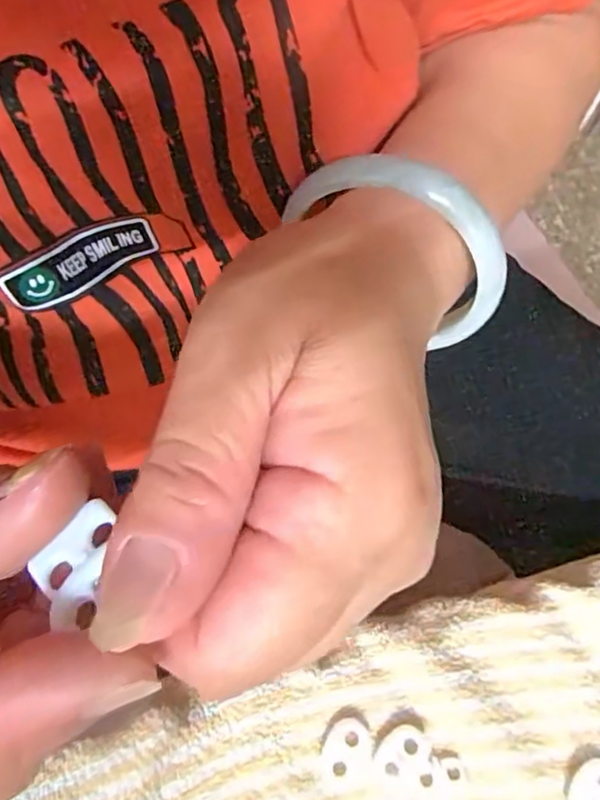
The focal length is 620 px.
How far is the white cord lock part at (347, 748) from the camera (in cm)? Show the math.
Edge pixels: (347, 710), (347, 785)
Real size ≈ 2.7 cm
Size in the image = 785 - 710 = 75 px
Distance = focal length × real size / size in the image = 620 × 2.7 / 75 = 22.3 cm
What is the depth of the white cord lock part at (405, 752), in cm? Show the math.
Edge pixels: (402, 723), (402, 781)
Real size ≈ 2.1 cm
Size in the image = 781 - 723 = 58 px
Distance = focal length × real size / size in the image = 620 × 2.1 / 58 = 22.4 cm
